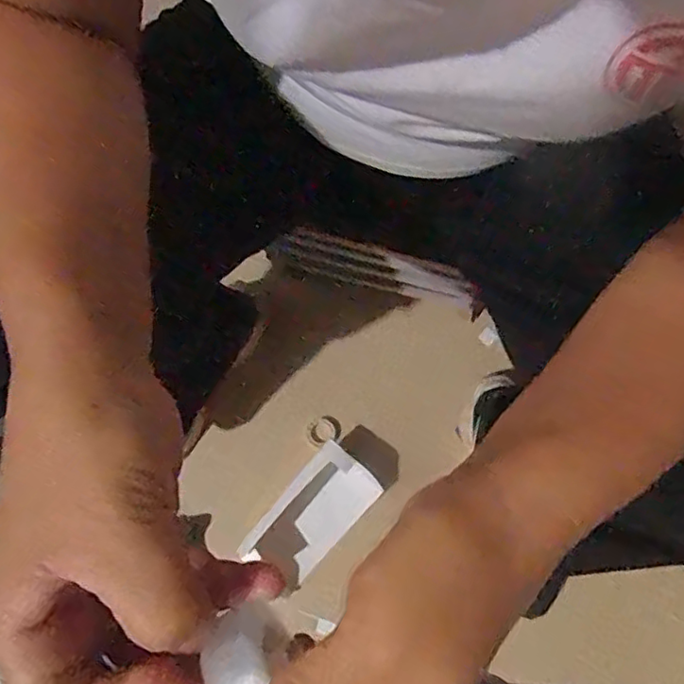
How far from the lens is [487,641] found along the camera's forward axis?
169 millimetres

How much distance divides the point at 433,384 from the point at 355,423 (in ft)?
0.37

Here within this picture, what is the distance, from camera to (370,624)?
166 millimetres

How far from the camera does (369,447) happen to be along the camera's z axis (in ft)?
2.45

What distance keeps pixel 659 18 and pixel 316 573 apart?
644mm

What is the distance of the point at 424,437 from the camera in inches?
29.57

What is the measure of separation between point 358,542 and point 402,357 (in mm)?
237

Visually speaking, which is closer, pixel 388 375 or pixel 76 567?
pixel 76 567

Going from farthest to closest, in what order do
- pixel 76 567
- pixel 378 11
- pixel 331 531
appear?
1. pixel 331 531
2. pixel 378 11
3. pixel 76 567

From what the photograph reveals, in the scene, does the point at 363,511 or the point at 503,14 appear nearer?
the point at 503,14

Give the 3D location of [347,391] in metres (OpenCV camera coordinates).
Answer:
(0.007, 0.064, 0.762)

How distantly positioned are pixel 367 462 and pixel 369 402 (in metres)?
0.07

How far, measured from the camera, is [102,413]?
184 millimetres

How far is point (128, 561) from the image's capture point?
0.560ft

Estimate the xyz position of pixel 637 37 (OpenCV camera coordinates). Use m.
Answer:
(0.113, -0.117, 0.228)

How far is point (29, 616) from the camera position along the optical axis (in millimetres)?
173

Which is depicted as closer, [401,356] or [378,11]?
[378,11]

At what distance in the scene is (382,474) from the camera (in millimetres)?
738

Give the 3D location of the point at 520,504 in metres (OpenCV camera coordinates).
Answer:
(0.055, 0.050, 0.182)

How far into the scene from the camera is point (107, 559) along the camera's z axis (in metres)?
0.17

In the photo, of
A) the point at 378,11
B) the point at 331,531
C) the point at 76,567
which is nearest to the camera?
the point at 76,567

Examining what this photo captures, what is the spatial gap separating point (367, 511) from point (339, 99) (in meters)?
0.52

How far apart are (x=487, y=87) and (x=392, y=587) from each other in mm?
229
